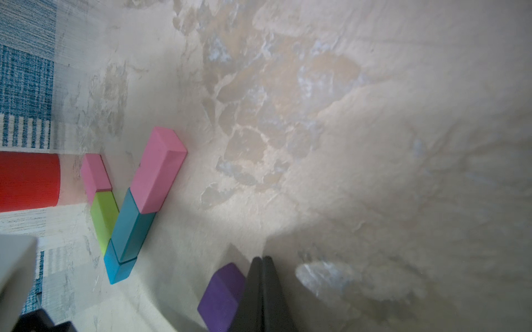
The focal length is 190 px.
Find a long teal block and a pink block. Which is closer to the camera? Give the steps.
Long teal block: pixel (133, 223), depth ~ 15.6 cm
Pink block: pixel (165, 151), depth ~ 13.1 cm
Depths: 13.1 < 15.6
Closer: pink block
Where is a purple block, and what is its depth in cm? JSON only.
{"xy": [220, 300], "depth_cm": 10.0}
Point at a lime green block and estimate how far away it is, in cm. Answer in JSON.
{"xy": [104, 210], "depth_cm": 20.0}
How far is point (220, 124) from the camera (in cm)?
12.2
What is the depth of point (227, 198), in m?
0.118
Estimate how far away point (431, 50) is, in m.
0.065
